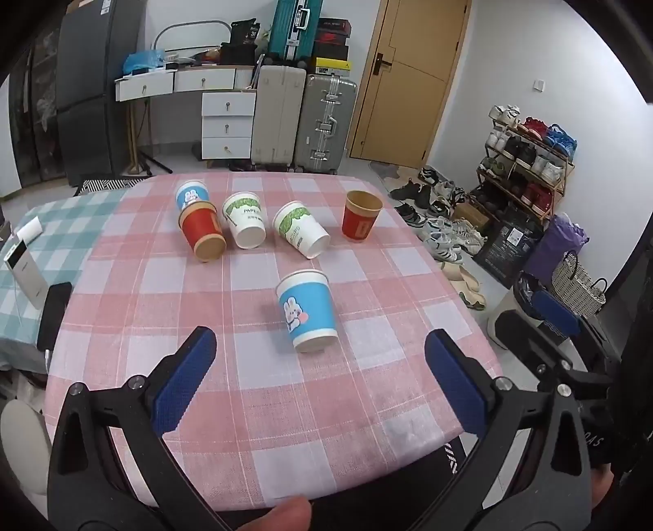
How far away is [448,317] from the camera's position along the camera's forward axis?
0.39 m

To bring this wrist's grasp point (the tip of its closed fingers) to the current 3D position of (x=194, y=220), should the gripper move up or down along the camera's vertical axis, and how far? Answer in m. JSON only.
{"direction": "up", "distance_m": 0.095}

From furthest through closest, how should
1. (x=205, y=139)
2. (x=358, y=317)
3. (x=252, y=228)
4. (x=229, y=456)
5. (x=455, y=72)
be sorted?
(x=455, y=72) > (x=205, y=139) > (x=252, y=228) > (x=358, y=317) > (x=229, y=456)

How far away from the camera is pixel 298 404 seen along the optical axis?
25.2cm

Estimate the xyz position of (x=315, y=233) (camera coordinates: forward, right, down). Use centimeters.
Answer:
(40.8, -0.7, -4.0)

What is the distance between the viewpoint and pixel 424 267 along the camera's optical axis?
1.583 ft

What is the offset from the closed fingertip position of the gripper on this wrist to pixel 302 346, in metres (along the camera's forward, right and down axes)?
(0.150, -0.020, 0.070)

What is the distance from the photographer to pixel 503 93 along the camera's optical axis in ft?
4.74

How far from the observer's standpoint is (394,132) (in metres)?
2.26

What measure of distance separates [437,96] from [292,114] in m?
1.70

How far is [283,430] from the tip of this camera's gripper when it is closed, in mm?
184

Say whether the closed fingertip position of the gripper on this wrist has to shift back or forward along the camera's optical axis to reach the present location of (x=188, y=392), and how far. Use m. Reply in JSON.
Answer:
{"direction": "back", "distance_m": 0.051}

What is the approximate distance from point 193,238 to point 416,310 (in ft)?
1.25

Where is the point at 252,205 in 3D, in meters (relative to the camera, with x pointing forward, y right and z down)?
(0.424, -0.118, -0.091)

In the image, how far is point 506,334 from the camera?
0.339ft

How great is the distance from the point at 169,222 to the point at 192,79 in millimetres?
1340

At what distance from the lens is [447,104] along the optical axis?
83.19 inches

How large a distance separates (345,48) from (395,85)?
0.81 metres

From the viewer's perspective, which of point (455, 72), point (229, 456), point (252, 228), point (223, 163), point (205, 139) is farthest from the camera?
point (455, 72)

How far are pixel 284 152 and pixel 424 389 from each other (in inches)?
67.08

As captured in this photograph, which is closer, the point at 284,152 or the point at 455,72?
the point at 284,152

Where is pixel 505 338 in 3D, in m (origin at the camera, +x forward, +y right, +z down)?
(0.103, 0.101, 0.044)

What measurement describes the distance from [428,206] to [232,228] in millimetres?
1740

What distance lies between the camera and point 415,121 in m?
2.20

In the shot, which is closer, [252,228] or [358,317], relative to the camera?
[358,317]

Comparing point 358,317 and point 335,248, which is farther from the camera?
point 335,248

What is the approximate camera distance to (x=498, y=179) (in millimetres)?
1456
